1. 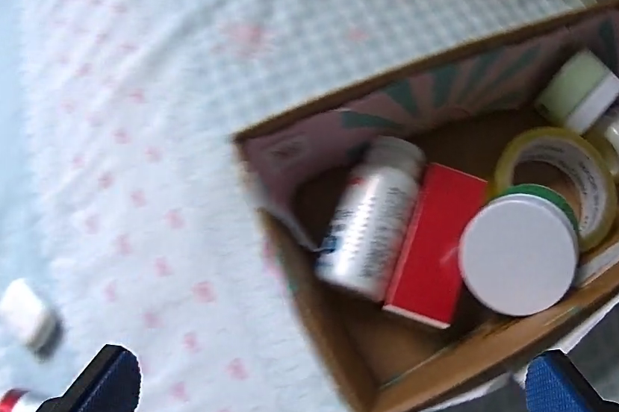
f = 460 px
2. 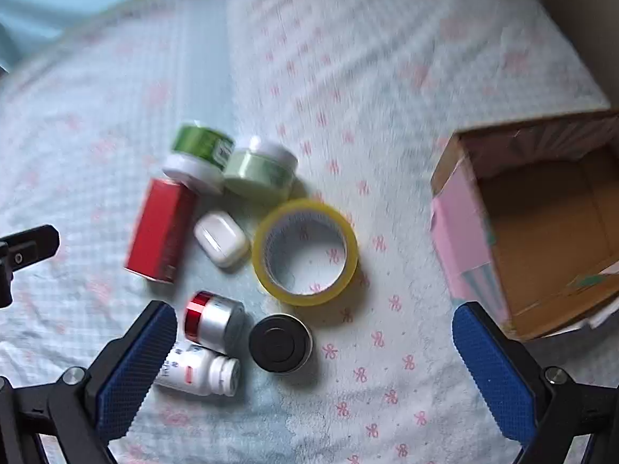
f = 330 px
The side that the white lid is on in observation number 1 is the right.
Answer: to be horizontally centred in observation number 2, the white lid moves right.
